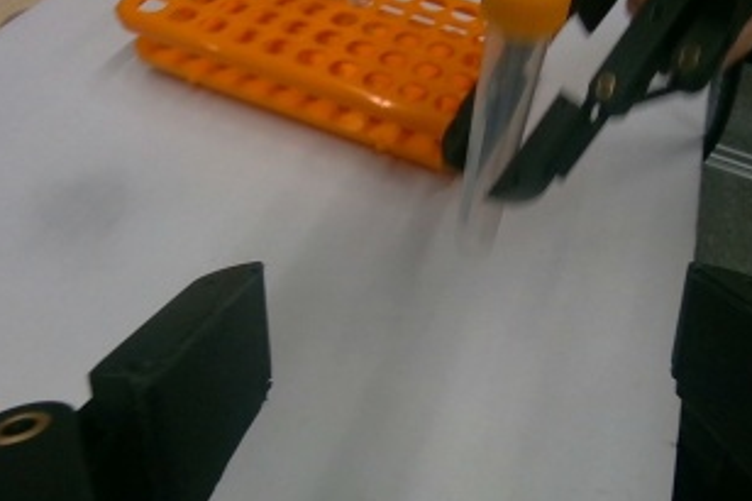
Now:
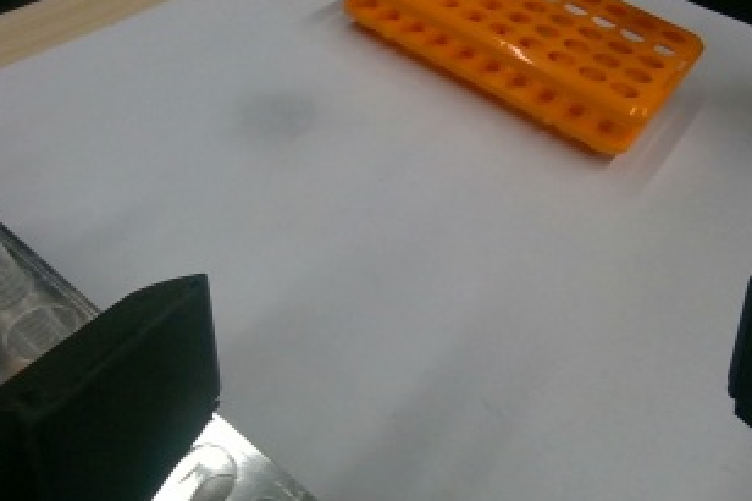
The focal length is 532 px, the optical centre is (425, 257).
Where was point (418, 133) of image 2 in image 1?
[247, 190]
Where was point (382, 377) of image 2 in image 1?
[245, 498]
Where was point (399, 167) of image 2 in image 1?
[231, 238]
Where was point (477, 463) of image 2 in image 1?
out of view
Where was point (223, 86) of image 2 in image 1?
[11, 185]
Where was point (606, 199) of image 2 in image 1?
[457, 218]
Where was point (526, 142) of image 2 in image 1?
[365, 172]
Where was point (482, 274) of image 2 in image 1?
[337, 345]
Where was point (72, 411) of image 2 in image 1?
on the gripper
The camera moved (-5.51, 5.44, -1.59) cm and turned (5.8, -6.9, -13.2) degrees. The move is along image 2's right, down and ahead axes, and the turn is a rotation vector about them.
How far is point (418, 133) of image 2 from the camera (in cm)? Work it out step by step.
Match in image 1: (247, 190)
Lens distortion: small
Corrected for the turn = (247, 190) rotated by (-5.8, 6.9, 13.2) degrees = (330, 215)
Shift in x = 330 − 418 = -88 px
Pixels from centre = 330 − 425 = -95 px
Depth = (focal length × move right − pixels from centre × move ahead) / shift = (532 × (-5.51) − (-95) × (-1.59)) / (-88) = (-2931.32 − 151.05) / (-88) = -3082.37 / (-88) = 35.0 cm
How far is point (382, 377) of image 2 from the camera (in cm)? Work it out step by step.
Match in image 1: (245, 498)
Lens distortion: small
Corrected for the turn = (245, 498) rotated by (-5.8, 6.9, 13.2) degrees = (251, 513)
Shift in y = 513 − 377 = 136 px
Pixels from centre = 513 − 257 = 256 px
Depth = (focal length × move down − pixels from centre × move ahead) / shift = (532 × 5.44 − 256 × (-1.59)) / 136 = (2894.08 − (-407.04)) / 136 = 3301.12 / 136 = 24.3 cm
